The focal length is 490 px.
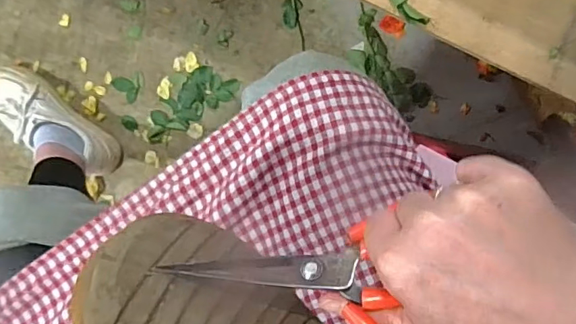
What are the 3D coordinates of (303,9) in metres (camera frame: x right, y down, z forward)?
(0.031, -0.268, 0.876)

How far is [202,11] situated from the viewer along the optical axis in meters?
0.889

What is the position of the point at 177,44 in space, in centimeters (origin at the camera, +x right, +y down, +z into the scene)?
(-18.7, -20.6, 90.2)

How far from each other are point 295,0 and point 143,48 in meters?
0.278

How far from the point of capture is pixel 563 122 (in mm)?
797

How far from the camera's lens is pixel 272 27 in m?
0.881

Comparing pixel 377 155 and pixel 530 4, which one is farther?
pixel 530 4

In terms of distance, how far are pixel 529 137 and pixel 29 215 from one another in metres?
0.780

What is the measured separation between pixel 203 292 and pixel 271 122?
183 mm

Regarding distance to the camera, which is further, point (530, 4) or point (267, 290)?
point (530, 4)

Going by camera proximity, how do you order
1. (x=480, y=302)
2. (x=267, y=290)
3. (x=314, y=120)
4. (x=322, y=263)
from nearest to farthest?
1. (x=480, y=302)
2. (x=322, y=263)
3. (x=267, y=290)
4. (x=314, y=120)

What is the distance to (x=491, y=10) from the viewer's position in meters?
0.539

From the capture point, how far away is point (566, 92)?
1.777ft

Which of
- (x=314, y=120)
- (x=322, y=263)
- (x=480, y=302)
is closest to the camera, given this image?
(x=480, y=302)

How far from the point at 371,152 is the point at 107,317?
241 millimetres

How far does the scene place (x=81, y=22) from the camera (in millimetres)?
924

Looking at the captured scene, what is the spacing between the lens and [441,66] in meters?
0.853

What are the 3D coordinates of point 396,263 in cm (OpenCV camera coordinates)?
(4.5, 4.2, 19.8)

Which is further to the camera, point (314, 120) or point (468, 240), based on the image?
point (314, 120)

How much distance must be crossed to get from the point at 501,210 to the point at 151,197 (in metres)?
0.319

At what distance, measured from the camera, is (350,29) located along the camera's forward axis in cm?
86.7

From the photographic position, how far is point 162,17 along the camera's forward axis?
0.899 m

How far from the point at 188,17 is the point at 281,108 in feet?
1.825
